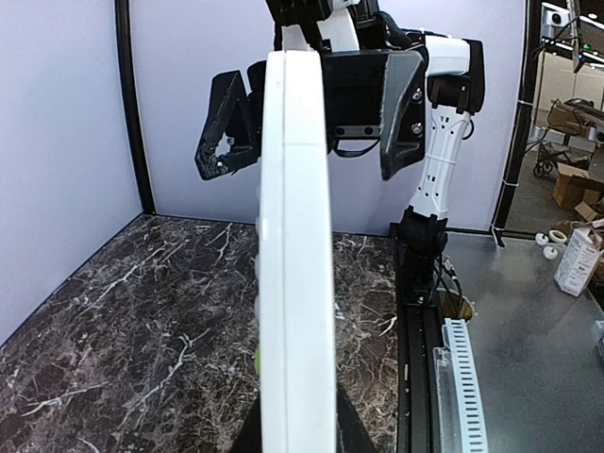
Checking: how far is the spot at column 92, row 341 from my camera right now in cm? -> 47.1 cm, roughly.
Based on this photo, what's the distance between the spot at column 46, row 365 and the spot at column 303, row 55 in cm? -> roughly 61.2 cm
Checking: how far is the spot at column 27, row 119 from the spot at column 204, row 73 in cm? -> Somewhere around 44.7 cm.
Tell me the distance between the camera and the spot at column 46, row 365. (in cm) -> 41.0 cm, roughly.
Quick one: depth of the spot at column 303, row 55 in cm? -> 8.5 cm.
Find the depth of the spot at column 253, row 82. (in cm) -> Roughly 21.1 cm from the viewpoint.
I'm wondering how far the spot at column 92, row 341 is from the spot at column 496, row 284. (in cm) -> Looks like 79.8 cm.
